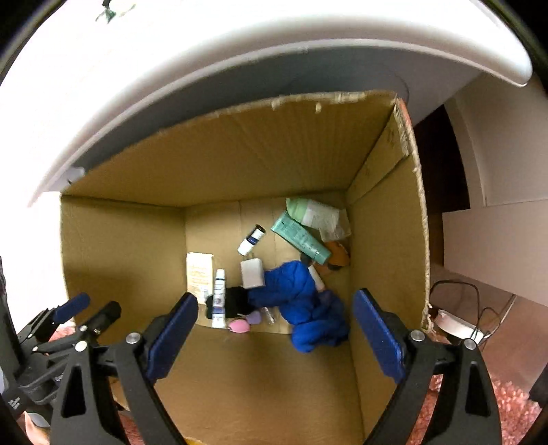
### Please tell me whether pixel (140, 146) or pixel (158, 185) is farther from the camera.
pixel (158, 185)

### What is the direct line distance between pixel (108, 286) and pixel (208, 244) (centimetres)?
22.4 centimeters

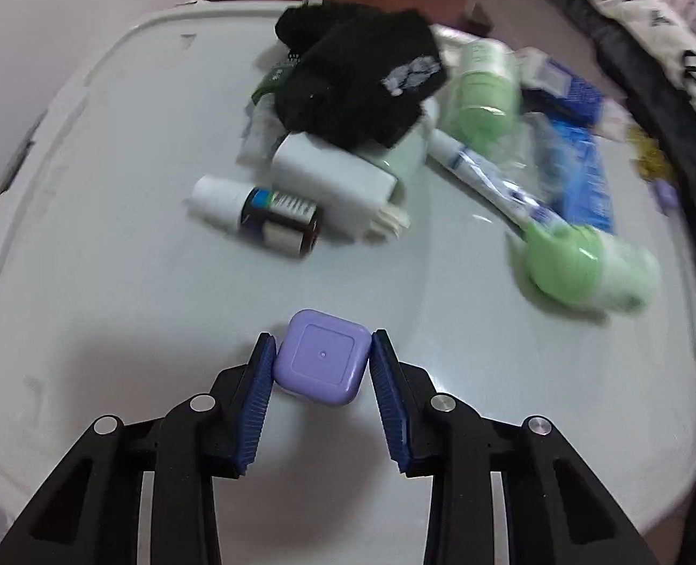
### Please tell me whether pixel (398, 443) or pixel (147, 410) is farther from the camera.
pixel (147, 410)

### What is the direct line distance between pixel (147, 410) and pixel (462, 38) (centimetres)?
36.6 centimeters

